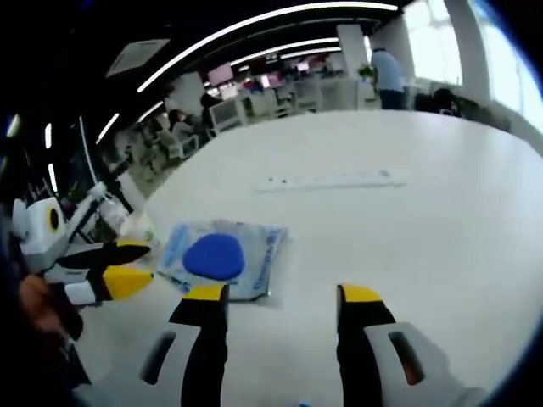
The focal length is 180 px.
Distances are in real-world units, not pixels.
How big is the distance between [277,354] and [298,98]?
2961 mm

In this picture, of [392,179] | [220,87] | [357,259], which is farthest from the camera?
[220,87]

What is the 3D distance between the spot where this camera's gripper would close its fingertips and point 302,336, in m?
0.076

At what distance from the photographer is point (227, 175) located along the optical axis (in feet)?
1.501

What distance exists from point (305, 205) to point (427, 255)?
7.94 inches

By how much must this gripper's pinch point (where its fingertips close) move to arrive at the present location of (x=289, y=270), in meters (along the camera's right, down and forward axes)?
(0.001, 0.022, 0.081)

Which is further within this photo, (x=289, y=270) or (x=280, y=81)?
(x=280, y=81)

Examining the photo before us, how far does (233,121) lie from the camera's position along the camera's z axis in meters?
2.477

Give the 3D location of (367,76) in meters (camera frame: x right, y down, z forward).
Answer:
(1.514, -2.235, 2.214)

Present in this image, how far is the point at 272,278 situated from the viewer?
205 millimetres

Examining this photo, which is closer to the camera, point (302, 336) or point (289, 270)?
point (302, 336)

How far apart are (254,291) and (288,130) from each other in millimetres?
596

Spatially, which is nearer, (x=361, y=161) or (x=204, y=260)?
(x=204, y=260)

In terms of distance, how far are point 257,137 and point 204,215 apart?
1.411 ft

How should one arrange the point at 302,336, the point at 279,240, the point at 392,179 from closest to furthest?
the point at 302,336
the point at 279,240
the point at 392,179

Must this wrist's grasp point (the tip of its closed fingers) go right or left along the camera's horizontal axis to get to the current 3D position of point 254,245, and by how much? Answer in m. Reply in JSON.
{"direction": "left", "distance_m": 0.046}

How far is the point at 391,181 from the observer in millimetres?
280

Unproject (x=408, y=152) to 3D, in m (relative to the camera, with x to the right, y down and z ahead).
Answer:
(0.311, -0.131, 0.338)

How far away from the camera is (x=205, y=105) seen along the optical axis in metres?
2.177

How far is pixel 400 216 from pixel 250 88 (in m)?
3.911

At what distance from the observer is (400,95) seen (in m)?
1.754

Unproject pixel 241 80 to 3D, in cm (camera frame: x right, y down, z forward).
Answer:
(-79.6, -259.8, 299.6)

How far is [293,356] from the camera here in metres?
0.128

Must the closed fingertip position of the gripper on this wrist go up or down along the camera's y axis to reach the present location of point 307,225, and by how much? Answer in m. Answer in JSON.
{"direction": "up", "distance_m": 0.027}

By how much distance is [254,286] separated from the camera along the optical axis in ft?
0.610

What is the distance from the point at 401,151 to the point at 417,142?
0.300 feet

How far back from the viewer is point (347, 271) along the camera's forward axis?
186 millimetres
